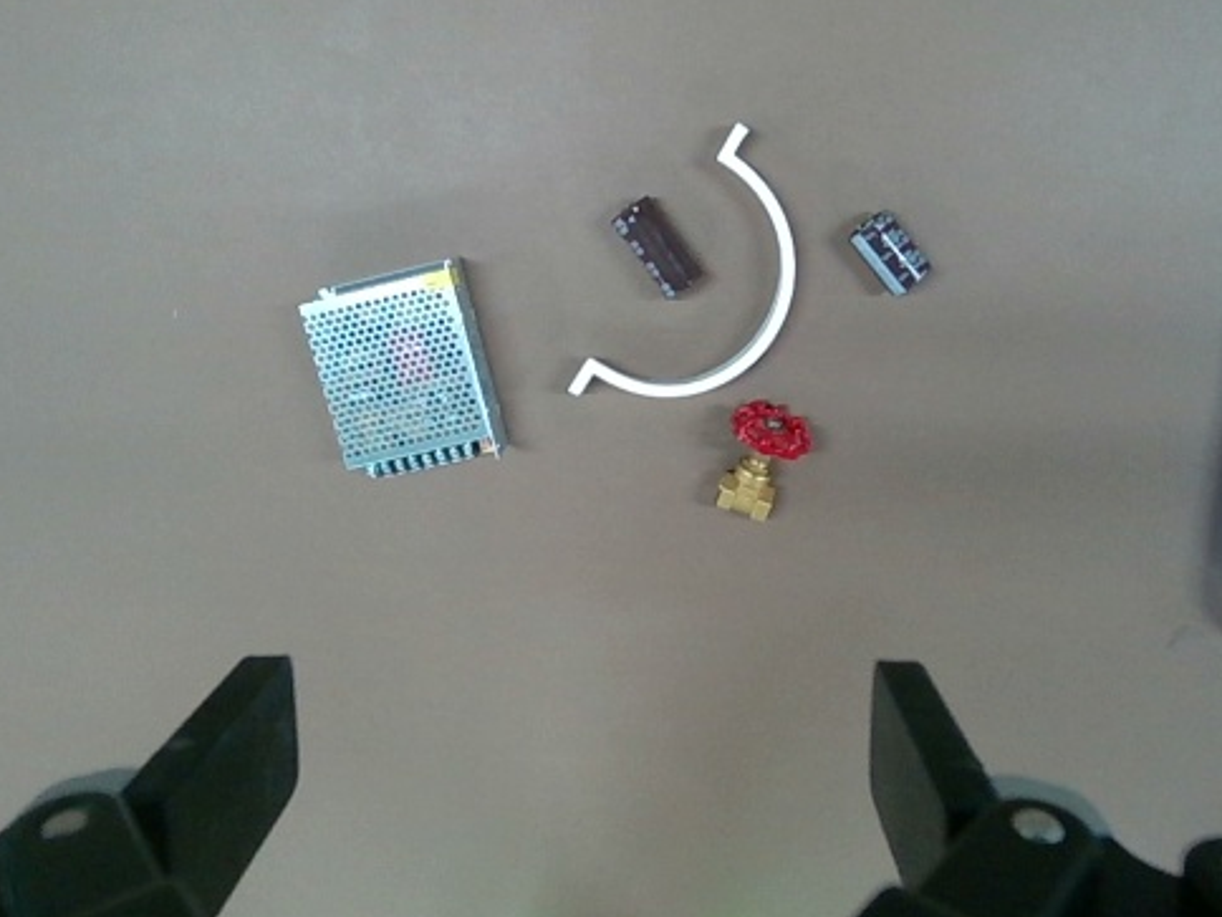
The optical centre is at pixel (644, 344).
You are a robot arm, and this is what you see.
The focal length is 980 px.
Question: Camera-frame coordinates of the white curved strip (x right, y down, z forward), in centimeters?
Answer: (-3.1, 1.6, 62.2)

